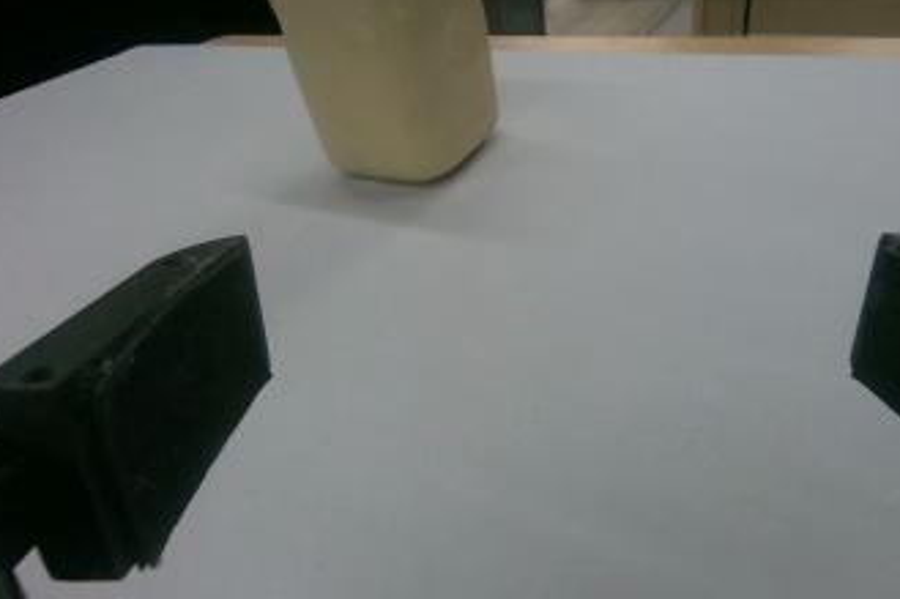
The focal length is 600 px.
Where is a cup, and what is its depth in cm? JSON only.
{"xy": [381, 12], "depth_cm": 25.9}
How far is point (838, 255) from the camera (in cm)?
22.1
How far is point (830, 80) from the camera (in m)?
0.346
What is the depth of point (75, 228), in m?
0.335
